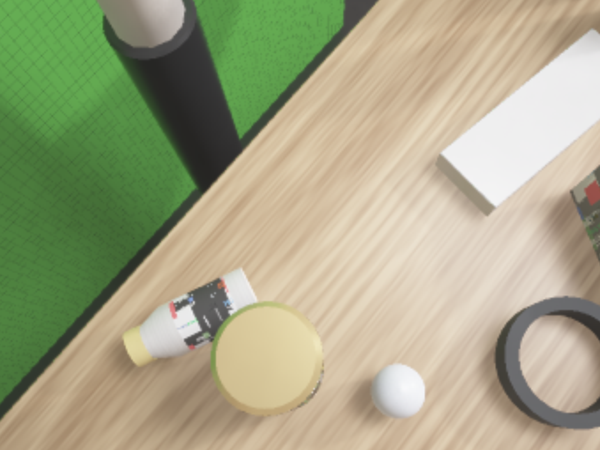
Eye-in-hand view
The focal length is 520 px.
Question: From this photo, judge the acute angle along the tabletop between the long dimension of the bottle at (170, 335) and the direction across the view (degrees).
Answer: 26

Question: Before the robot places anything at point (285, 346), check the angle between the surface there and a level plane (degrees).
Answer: 0

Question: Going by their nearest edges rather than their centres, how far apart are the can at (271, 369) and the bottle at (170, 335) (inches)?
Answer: 0.3

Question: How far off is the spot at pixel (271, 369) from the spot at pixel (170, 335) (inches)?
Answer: 4.7

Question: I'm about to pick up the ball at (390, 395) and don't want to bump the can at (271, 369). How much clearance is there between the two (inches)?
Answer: 1.5

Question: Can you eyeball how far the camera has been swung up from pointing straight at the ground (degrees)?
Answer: 19

